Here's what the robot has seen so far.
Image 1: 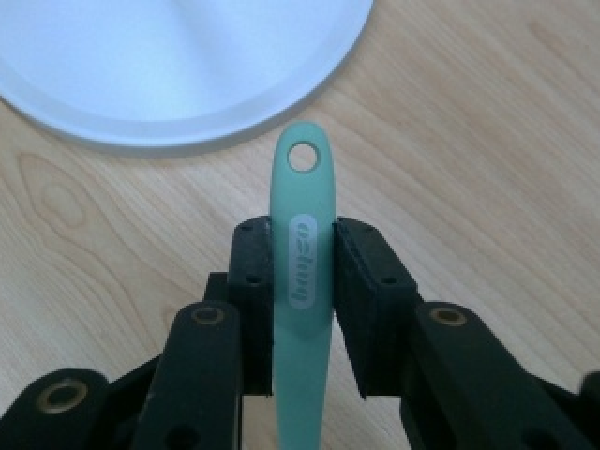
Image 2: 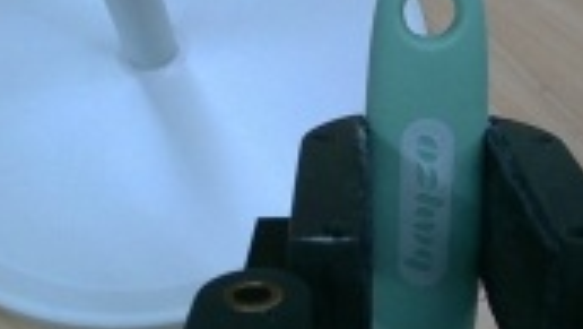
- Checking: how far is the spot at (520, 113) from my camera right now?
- About 27.6 cm.
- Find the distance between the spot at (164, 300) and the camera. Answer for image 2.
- About 24.1 cm.
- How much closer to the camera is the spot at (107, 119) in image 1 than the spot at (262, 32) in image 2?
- 11.3 cm.
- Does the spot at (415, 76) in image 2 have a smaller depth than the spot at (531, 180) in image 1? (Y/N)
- Y.
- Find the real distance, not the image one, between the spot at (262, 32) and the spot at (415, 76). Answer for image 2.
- About 19.5 cm.
